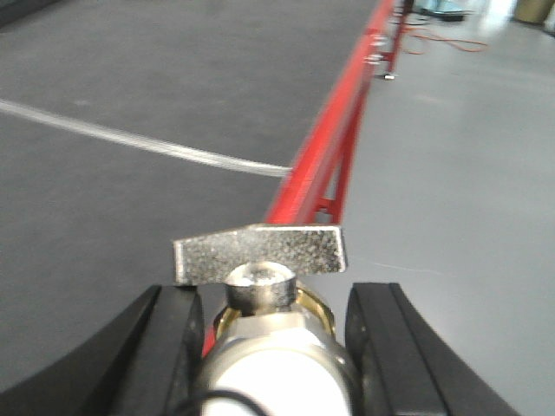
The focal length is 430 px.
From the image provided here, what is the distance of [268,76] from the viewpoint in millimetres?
927

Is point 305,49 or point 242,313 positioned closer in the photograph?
point 242,313

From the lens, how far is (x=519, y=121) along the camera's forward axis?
232.1 centimetres

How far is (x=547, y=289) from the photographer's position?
150.3cm

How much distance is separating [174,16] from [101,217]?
0.798 m

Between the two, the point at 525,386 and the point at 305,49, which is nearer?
the point at 305,49

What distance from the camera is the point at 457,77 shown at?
8.792 feet

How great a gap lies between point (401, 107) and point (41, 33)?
73.61 inches

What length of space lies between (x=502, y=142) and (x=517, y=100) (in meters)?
0.498

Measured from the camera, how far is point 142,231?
53.7 cm

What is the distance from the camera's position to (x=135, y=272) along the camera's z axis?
1.577ft

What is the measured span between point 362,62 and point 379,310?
1014 millimetres

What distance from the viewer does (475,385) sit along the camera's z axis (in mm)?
75

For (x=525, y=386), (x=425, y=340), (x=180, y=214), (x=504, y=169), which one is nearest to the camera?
(x=425, y=340)

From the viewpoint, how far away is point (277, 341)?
8.9 cm

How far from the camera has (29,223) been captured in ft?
1.822

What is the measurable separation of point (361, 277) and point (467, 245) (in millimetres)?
466

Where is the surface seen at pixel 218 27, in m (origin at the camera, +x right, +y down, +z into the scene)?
(-0.118, -0.395, 1.053)

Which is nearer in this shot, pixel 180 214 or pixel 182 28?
pixel 180 214

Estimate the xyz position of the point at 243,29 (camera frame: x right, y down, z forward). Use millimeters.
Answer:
(-60, -407, 1104)

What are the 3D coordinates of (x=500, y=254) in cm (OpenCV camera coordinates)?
(88.4, 25.1, 162.4)

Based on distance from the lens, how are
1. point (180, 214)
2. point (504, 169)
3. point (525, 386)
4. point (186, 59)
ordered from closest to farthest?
point (180, 214) → point (186, 59) → point (525, 386) → point (504, 169)

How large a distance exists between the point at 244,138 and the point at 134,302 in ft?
2.024
